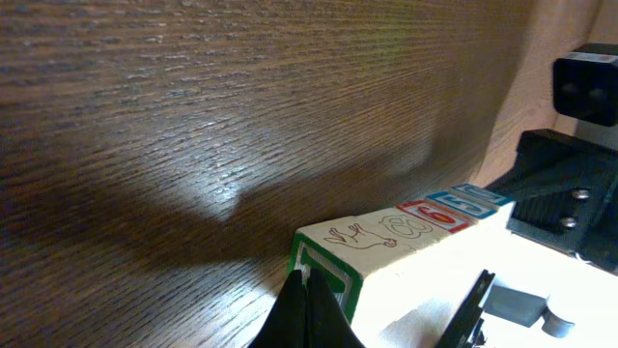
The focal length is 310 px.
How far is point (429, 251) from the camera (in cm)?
11.2
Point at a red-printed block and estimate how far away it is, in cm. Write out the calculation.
Pixel: (438, 216)
Opposite edges: (407, 202), (467, 228)
Apparent size = sqrt((467 - 407)^2 + (228 - 202)^2) = 65 px
Physical size: about 2.8 cm
Depth = focal length * physical size / apparent size = 310 * 2.8 / 65 = 13.4 cm
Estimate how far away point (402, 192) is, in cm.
16.4
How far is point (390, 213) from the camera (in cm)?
13.3
